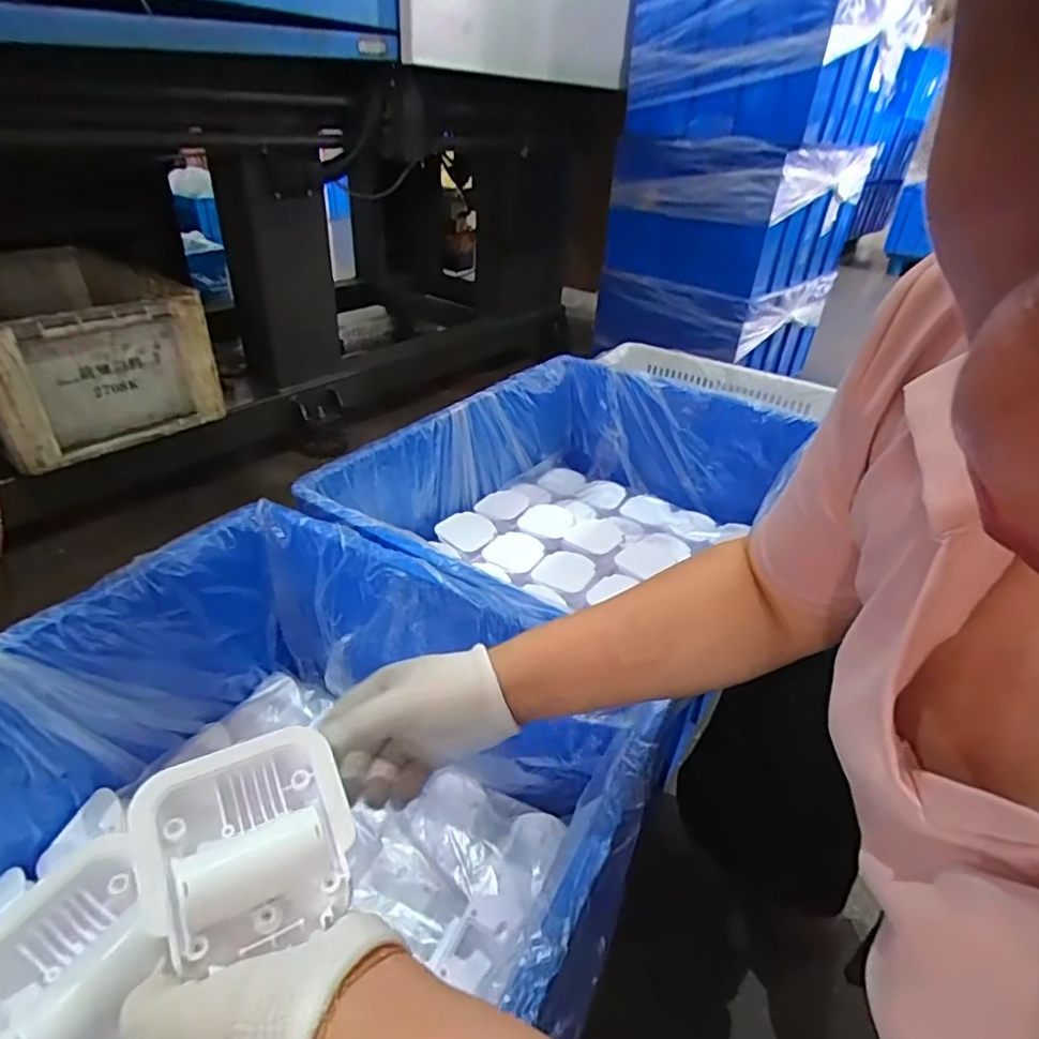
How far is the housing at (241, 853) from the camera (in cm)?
28.9
